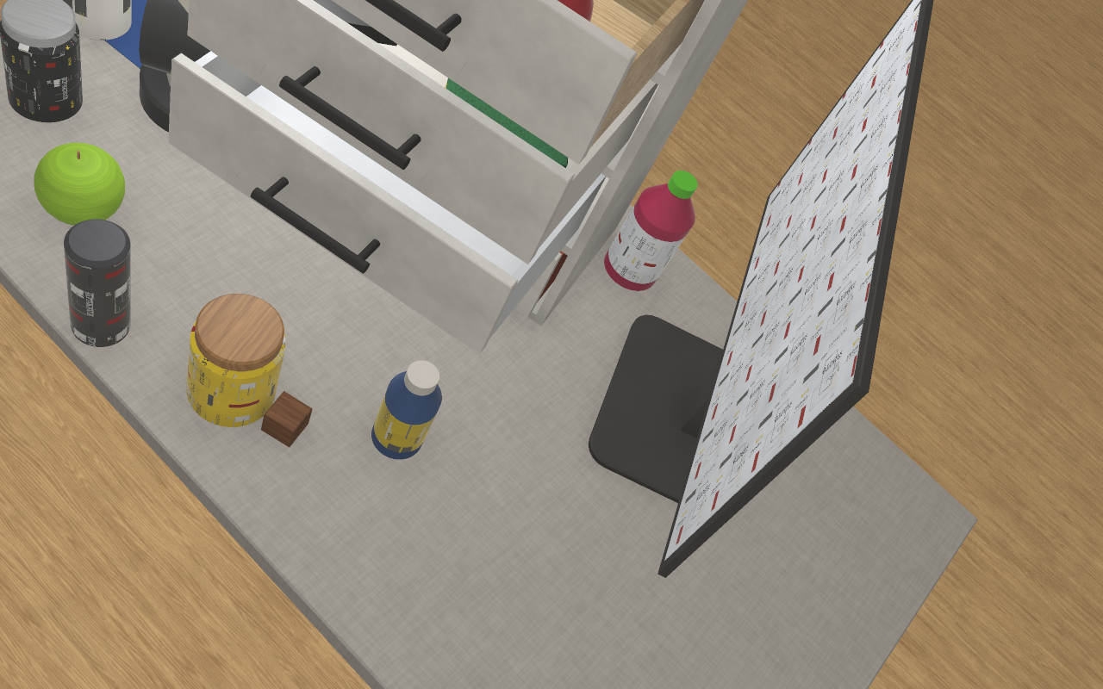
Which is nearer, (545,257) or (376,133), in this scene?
(376,133)

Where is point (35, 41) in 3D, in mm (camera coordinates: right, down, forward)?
(-505, -297, 1024)

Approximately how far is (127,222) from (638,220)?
546 mm

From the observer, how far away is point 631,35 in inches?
35.39

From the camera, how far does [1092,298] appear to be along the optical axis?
2924mm

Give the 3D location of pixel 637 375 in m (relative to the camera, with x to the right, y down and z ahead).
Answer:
(0.096, 0.034, 1.171)

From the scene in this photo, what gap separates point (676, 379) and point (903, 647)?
3.959ft

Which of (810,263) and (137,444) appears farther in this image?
(137,444)

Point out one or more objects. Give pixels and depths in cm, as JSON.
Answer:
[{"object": "jar", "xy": [41, 58], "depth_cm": 103.9}, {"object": "can", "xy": [98, 282], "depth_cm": 90.9}]

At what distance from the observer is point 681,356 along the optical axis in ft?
3.960

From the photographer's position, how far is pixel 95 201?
3.336ft

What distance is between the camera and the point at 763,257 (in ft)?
3.630

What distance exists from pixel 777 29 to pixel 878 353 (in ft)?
3.821

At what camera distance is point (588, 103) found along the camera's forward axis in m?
0.750

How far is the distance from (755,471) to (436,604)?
0.344 m

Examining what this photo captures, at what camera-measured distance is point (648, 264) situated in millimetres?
1213

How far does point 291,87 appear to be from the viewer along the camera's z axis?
82.9cm

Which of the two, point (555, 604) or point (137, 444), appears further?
point (137, 444)
